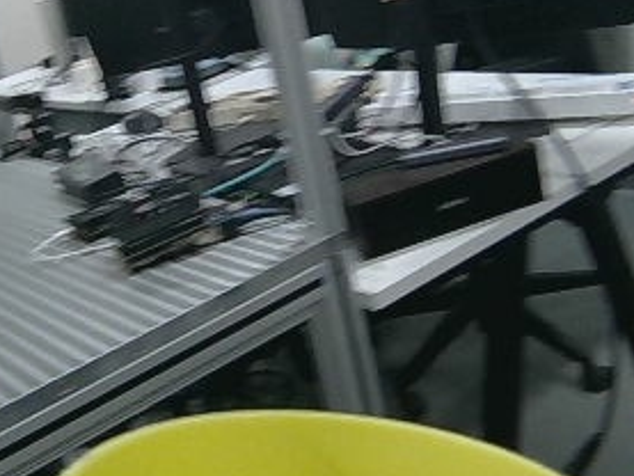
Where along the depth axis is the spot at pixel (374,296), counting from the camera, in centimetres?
110.4 centimetres

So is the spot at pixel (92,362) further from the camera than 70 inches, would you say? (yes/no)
no

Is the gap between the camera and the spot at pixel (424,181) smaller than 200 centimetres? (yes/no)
yes

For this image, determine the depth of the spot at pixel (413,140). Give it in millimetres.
1371 millimetres

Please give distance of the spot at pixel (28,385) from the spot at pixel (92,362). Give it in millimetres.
59 millimetres

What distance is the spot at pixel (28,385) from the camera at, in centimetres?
91.5 centimetres

